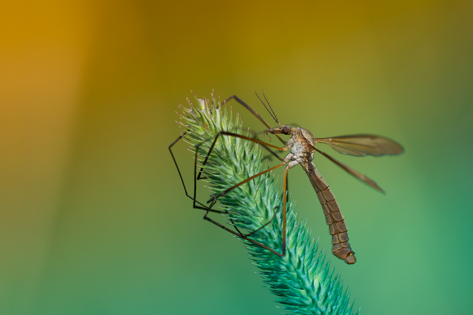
Operator: camera to the crane fly seen at (302, 158) distance pls
Reply in plain English.
Robot: The crane fly seen at (302, 158) sits about 5.6 centimeters away.
